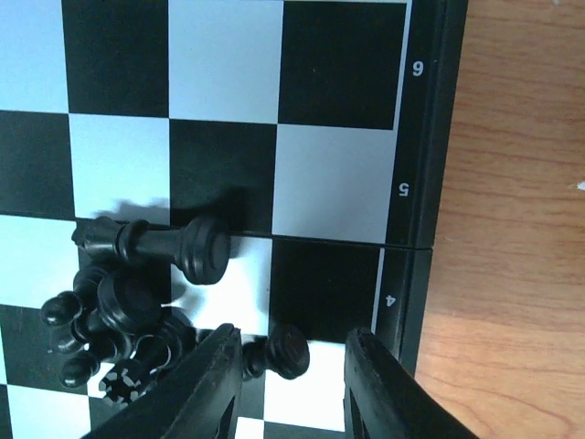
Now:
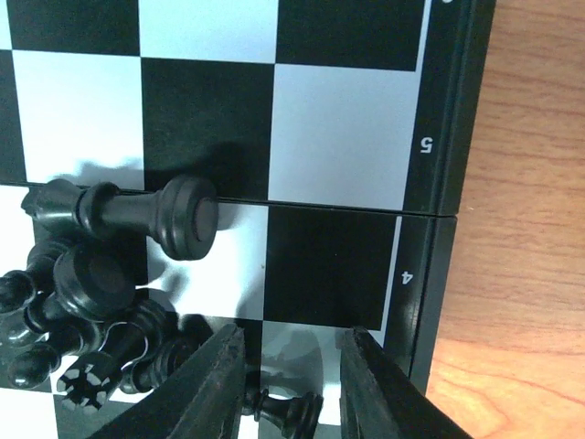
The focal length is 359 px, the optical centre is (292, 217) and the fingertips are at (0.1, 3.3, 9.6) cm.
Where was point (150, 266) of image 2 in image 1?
[173, 288]
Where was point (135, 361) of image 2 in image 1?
[159, 368]
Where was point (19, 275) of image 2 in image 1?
[70, 295]
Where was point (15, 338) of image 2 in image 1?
[64, 347]
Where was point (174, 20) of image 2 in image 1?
[196, 90]
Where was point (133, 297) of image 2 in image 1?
[159, 314]
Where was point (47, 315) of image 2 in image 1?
[89, 328]
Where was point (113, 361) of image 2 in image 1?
[142, 367]
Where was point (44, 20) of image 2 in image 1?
[93, 90]
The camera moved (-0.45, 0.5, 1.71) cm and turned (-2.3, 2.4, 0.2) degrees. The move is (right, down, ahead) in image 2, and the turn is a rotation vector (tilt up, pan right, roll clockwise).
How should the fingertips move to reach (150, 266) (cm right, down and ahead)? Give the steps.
In image 1: (173, 288)
Lens distortion: small
Without the rotation = (173, 288) rotated by (2.3, -2.4, -0.2) degrees = (157, 275)
Shift in y = 275 − 266 = 9 px, too small to triangulate
Depth by eye ≈ 9.5 cm
Right of the camera = (x − centre x) × depth ÷ focal length = (150 − 292) × 9.5 ÷ 359 = -3.8 cm
Down from the camera = (y − centre y) × depth ÷ focal length = (266 − 217) × 9.5 ÷ 359 = 1.3 cm
Offset = (right, down, depth) − fingertips = (-3.8, 1.3, 9.5) − (0.1, 3.3, 9.6) = (-3.9, -2.0, -0.1) cm
If I closed now, would that point be between the fingertips? no
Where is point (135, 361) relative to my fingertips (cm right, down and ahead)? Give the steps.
In image 1: (159, 368)
Lens distortion: small
Without the rotation = (159, 368) rotated by (2.3, -2.4, -0.2) degrees = (144, 354)
Shift in x = 144 − 135 = 9 px, too small to triangulate
Depth by eye ≈ 8.9 cm
Right of the camera = (x − centre x) × depth ÷ focal length = (135 − 292) × 8.9 ÷ 359 = -3.9 cm
Down from the camera = (y − centre y) × depth ÷ focal length = (361 − 217) × 8.9 ÷ 359 = 3.6 cm
Offset = (right, down, depth) − fingertips = (-3.9, 3.6, 8.9) − (0.1, 3.3, 9.6) = (-4.0, 0.3, -0.7) cm
If I closed now, would that point be between the fingertips? maybe
